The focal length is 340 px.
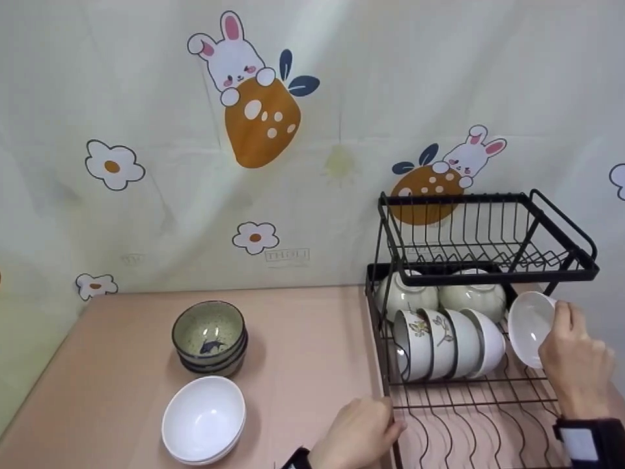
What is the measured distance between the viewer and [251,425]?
54.1cm

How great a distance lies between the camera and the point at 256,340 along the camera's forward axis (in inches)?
25.97

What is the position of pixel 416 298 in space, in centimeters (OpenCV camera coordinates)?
(19.5, 12.0, 63.2)

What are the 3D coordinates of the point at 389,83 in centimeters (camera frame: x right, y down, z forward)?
(10.9, -21.1, 47.3)

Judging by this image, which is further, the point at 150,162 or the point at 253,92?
the point at 150,162

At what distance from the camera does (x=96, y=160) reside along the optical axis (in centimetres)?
53.7

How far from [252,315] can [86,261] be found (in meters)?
0.349

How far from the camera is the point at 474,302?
0.632 metres

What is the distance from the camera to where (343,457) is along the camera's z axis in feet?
1.236

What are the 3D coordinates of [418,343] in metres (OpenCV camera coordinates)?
(0.163, 0.166, 0.518)

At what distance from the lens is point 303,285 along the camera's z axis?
760 millimetres

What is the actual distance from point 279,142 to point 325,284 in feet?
1.217

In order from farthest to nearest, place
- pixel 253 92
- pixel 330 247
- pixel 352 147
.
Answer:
1. pixel 330 247
2. pixel 352 147
3. pixel 253 92

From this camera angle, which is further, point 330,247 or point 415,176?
point 330,247

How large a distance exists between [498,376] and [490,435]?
0.107 m

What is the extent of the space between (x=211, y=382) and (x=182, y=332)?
10.5 cm

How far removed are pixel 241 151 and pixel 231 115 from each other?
5.3 cm

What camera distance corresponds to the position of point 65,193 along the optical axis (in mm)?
579

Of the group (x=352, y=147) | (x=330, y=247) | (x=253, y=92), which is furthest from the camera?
(x=330, y=247)

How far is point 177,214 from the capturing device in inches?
24.61

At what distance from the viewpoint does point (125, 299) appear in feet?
2.476

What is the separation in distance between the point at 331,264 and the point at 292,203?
0.587 ft
